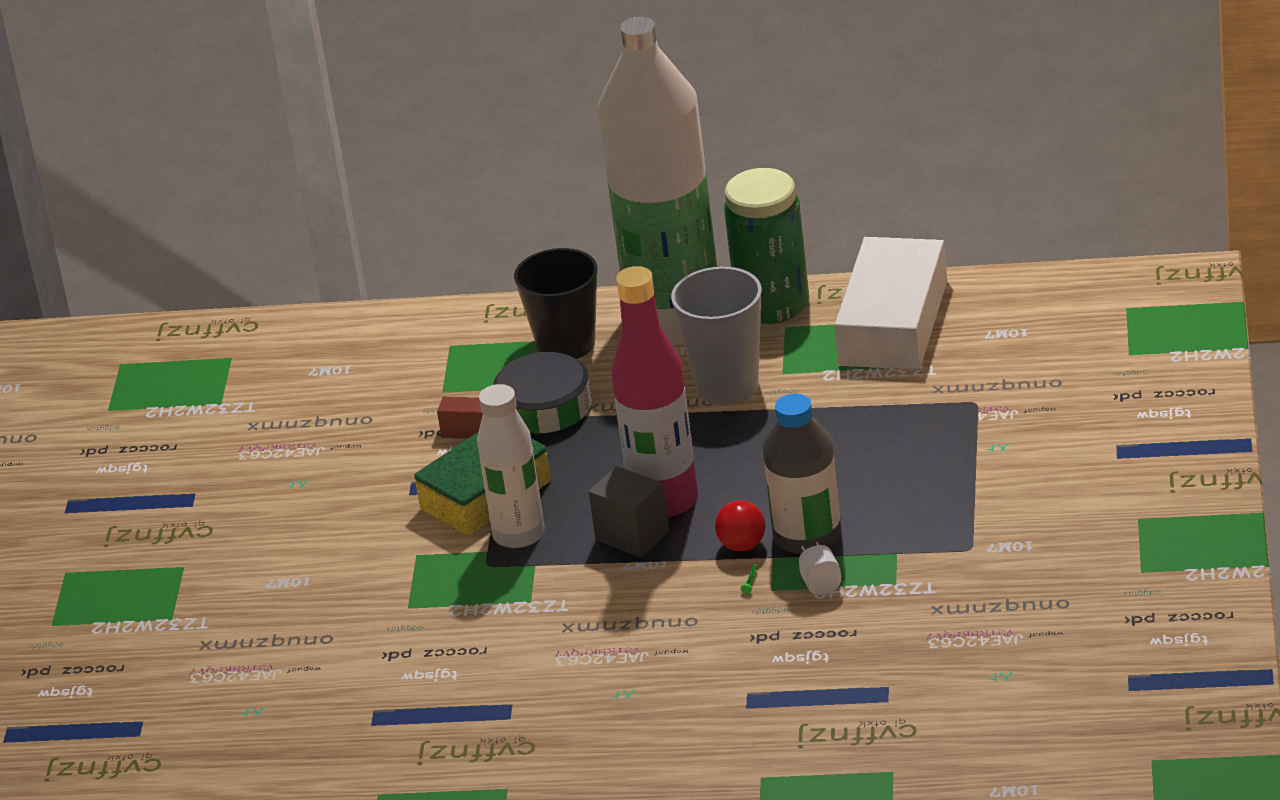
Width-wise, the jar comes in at 0.07 meters.
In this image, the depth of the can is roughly 3.82 meters.
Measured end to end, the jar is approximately 0.14 meters.
